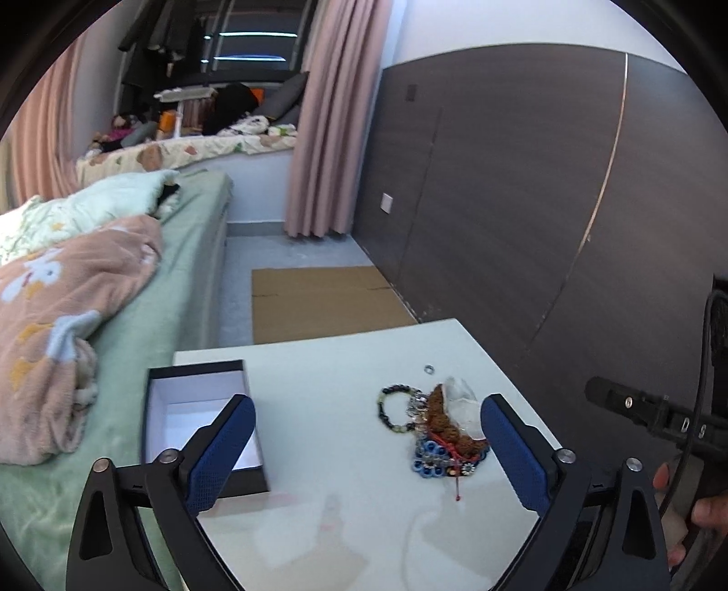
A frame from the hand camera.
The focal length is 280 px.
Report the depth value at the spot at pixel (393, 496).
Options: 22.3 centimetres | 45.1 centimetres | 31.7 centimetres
22.3 centimetres
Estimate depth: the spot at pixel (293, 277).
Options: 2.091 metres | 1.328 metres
1.328 metres
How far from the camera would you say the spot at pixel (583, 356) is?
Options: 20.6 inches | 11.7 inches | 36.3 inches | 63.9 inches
20.6 inches
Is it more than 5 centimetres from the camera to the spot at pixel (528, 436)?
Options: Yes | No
Yes
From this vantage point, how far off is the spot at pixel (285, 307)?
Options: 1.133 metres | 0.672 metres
1.133 metres
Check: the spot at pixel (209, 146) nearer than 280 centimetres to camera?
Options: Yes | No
Yes
